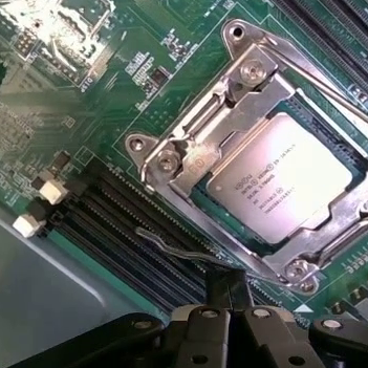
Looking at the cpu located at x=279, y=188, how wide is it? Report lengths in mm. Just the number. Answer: 43
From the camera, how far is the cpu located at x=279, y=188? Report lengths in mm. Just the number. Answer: 155
